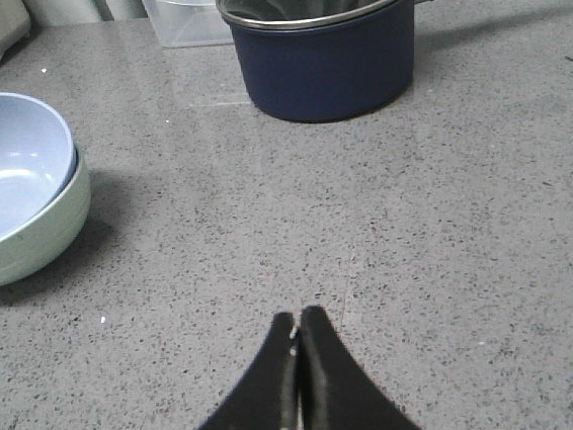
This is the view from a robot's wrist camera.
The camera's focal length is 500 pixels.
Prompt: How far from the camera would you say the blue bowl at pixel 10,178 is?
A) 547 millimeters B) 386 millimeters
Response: B

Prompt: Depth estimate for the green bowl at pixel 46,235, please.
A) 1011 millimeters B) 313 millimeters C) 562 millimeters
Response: B

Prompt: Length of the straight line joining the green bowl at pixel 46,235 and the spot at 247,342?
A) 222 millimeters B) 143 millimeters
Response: B

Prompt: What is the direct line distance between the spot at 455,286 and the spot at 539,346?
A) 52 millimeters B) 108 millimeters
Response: A

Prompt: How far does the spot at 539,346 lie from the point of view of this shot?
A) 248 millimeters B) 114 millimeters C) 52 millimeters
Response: A

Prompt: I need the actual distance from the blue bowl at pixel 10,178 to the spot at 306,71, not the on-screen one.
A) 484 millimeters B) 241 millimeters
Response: B

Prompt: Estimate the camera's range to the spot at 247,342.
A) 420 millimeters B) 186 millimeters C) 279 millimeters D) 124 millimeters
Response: C

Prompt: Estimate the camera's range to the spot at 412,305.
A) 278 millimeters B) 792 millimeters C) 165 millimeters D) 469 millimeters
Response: A

